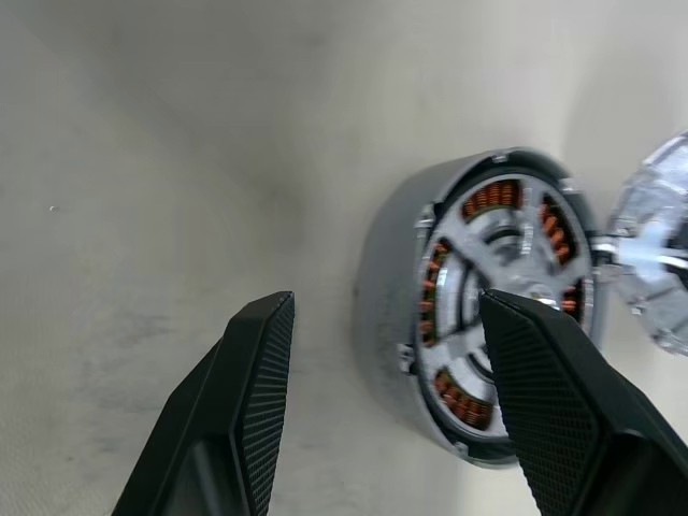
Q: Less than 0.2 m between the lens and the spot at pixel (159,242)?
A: Yes.
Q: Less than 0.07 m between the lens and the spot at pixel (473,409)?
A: No.
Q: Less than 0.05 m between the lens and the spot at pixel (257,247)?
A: No.
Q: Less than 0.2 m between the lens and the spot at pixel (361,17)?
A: Yes.
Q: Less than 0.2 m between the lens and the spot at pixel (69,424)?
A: Yes.
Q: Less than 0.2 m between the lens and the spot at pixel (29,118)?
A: Yes.
